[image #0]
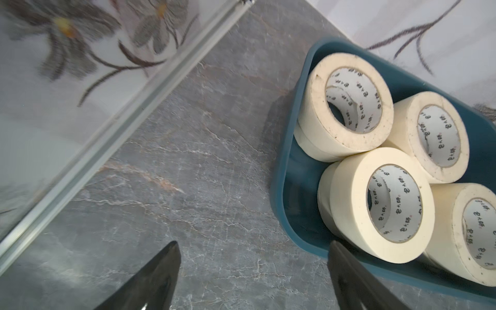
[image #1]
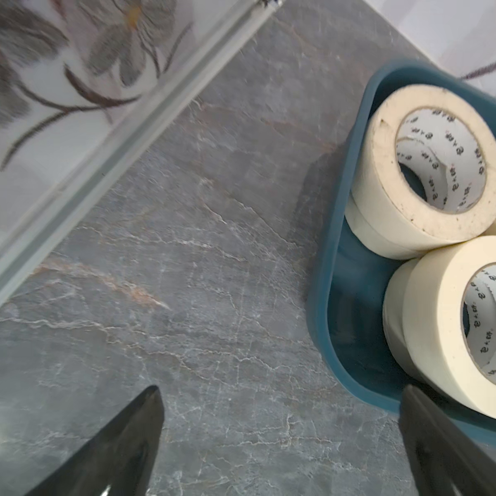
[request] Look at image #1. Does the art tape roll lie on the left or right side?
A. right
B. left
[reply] A. right
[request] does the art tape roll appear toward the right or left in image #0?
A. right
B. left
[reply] A. right
